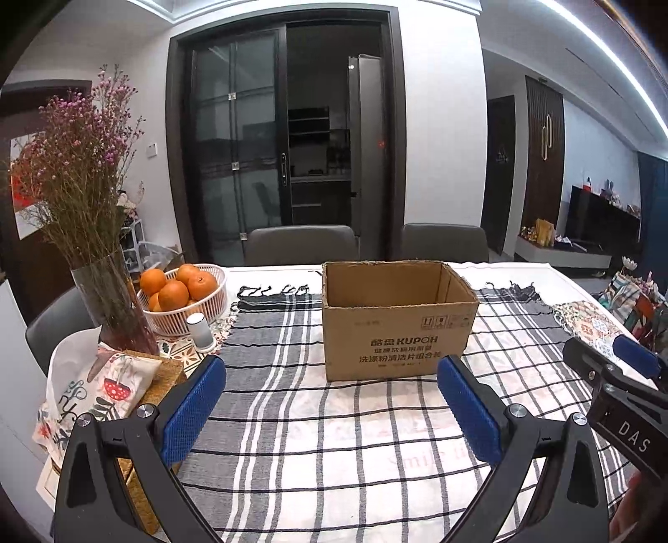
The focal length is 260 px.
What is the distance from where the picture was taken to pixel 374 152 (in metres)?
1.580

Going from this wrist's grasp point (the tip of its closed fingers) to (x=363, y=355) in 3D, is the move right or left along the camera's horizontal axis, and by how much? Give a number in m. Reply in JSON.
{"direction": "right", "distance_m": 0.049}

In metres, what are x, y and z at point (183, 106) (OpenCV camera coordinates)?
(-1.028, -1.240, 1.247)

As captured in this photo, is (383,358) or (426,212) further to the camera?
(426,212)

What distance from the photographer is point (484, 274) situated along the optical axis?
0.742 m

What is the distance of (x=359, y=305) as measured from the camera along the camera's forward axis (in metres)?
0.498

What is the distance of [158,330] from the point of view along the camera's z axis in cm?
49.6

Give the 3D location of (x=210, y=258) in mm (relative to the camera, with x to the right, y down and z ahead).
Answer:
(-934, -197, 1829)

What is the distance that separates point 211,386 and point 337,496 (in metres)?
0.259

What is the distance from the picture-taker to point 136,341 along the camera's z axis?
389 mm

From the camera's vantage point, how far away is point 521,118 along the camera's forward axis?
1.842 m

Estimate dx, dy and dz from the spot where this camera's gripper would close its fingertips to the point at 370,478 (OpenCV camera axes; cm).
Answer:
(5.0, 20.9, 12.2)

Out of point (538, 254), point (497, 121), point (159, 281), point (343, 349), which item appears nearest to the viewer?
point (343, 349)

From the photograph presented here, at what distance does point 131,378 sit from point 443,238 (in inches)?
37.59

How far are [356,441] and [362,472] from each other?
1.94 inches

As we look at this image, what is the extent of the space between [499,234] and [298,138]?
2.825m

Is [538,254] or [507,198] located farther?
[507,198]

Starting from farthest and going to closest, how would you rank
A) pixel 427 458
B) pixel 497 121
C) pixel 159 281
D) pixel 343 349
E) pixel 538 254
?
pixel 497 121 → pixel 538 254 → pixel 159 281 → pixel 343 349 → pixel 427 458

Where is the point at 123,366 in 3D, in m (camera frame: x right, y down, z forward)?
(-0.257, 0.101, 0.229)

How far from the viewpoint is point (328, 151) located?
110.86 inches

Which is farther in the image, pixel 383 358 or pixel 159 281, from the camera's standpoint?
pixel 159 281

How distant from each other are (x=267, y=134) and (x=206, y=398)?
1694 mm

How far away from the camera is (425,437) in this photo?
11.79 inches

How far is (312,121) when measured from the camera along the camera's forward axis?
262.0 centimetres

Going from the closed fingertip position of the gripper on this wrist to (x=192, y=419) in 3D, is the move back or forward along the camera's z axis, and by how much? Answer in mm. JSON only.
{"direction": "back", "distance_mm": 55}

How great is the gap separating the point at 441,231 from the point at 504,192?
265.5 centimetres

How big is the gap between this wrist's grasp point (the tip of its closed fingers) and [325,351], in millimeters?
250
